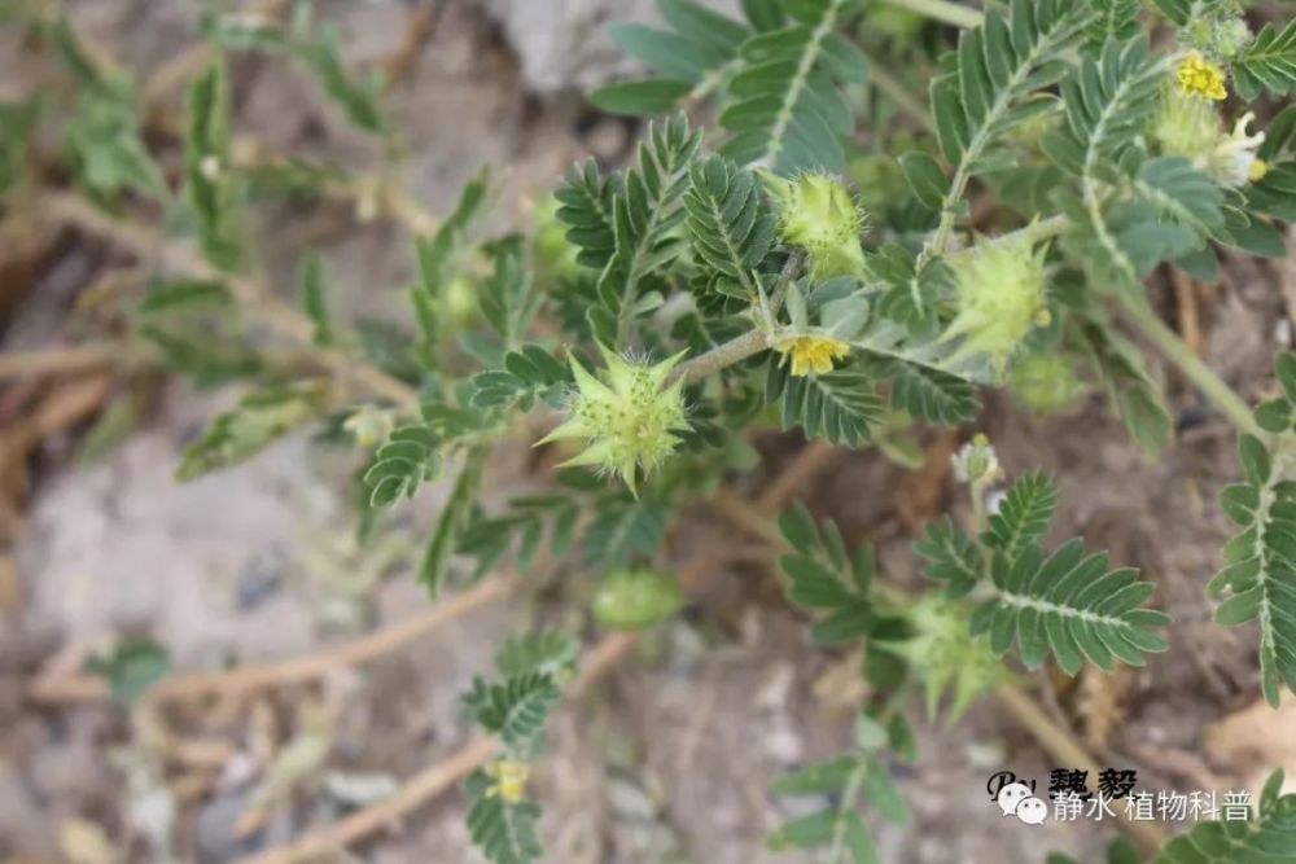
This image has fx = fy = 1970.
relative depth the spot at pixel (x=1209, y=301) wrt the unripe green fruit seen at (x=625, y=416): 0.047 meters
Distance (the unripe green fruit seen at (x=625, y=416), the yellow flower seen at (x=811, y=352)): 0.018 meters
measured depth of the yellow flower seen at (x=811, y=352): 0.176 meters
the spot at pixel (x=644, y=180) range from camera: 0.183 meters
depth reading for the spot at pixel (x=1165, y=591): 0.211 meters
